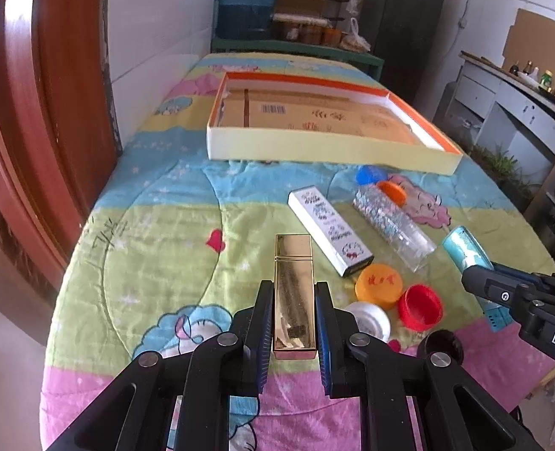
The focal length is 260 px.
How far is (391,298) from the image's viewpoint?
14.3cm

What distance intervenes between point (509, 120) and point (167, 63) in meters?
1.667

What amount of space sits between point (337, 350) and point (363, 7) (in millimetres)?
2581

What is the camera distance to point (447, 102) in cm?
143.3

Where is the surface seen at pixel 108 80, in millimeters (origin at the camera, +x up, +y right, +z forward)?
(136, -165, 182)

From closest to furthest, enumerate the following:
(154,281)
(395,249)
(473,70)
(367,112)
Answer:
(154,281)
(395,249)
(367,112)
(473,70)

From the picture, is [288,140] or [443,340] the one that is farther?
[288,140]

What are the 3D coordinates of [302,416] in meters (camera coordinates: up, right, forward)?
(-0.093, 0.010, 0.103)

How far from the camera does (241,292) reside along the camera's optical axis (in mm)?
150

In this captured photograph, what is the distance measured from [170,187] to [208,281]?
9.8 cm

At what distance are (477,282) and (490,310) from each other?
0.024 m

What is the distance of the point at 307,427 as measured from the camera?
0.099 metres

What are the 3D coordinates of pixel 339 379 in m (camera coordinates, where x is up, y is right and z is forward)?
(-0.041, 0.016, 0.060)

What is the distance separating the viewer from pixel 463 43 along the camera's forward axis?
1.382 m

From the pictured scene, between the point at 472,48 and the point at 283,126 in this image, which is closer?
the point at 283,126

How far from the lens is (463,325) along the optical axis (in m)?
0.139

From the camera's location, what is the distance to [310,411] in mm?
105

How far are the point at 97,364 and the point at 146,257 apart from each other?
0.252 ft

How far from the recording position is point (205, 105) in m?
0.333

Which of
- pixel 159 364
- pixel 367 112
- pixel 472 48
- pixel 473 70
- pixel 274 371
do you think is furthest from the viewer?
pixel 472 48

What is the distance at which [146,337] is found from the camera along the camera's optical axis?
0.121 metres

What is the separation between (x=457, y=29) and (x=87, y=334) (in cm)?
273.3

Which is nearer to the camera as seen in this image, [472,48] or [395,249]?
[395,249]
